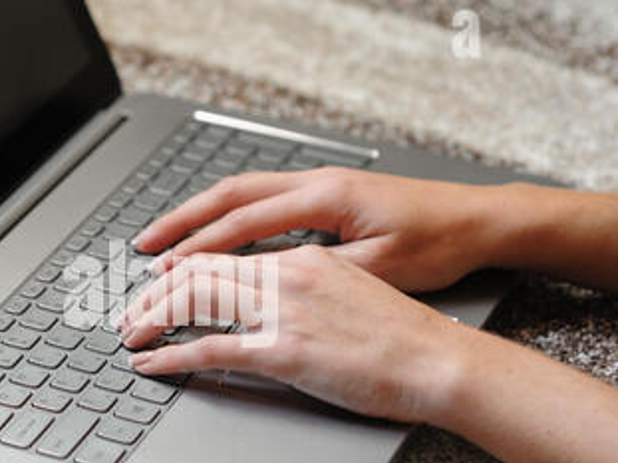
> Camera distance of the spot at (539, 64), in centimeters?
130.2cm
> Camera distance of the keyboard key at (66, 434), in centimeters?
85.4cm
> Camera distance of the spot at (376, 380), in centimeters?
85.8cm
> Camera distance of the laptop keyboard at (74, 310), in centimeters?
94.0cm
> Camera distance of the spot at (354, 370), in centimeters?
86.0cm
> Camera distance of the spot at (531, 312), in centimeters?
100.3cm
